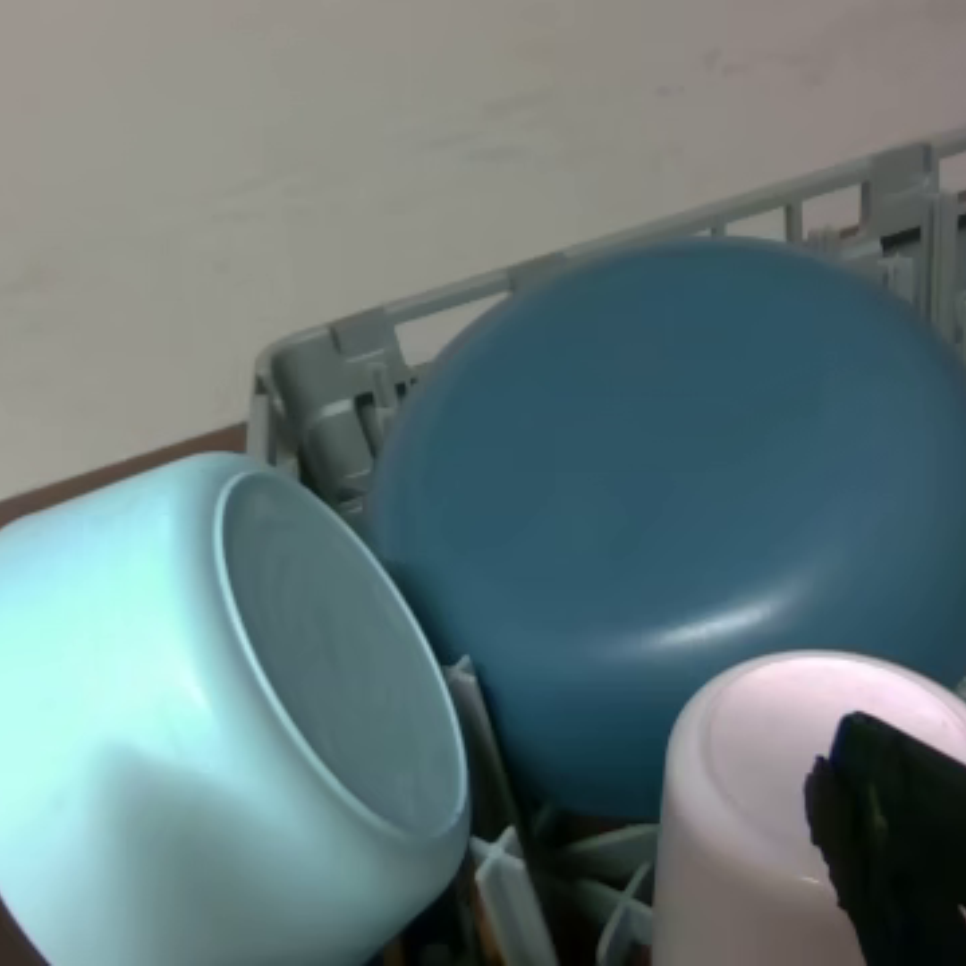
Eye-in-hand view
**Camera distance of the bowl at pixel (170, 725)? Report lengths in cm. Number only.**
13.3

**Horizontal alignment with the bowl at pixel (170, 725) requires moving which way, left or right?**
left

